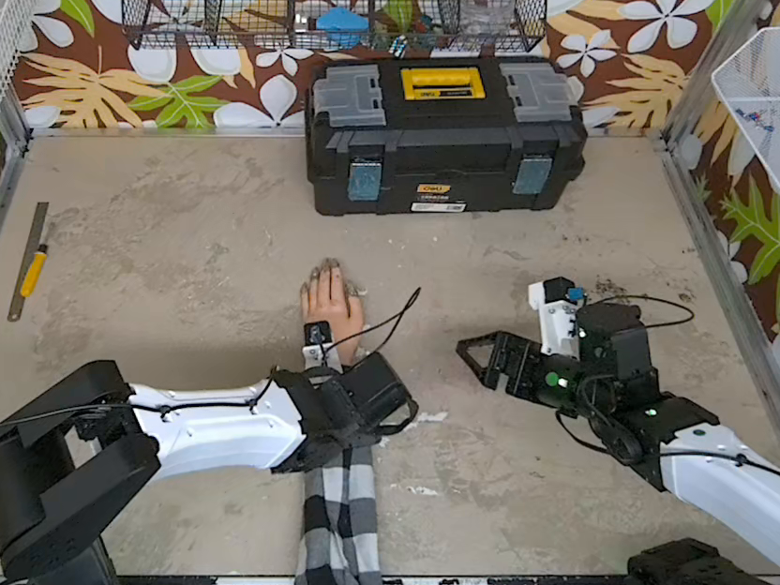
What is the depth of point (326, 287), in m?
1.00
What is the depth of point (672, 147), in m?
1.27
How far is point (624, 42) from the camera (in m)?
1.13
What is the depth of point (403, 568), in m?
0.80
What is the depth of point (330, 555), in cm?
75.3
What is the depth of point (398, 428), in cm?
72.2
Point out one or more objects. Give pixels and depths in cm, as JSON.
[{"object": "black toolbox yellow handle", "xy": [454, 133], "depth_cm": 99.0}, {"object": "blue object in basket", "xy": [338, 22], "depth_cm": 96.2}]
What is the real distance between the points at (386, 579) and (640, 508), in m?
0.33
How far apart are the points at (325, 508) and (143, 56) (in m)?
0.76
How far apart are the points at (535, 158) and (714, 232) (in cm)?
39.7
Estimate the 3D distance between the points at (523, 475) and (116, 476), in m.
0.60
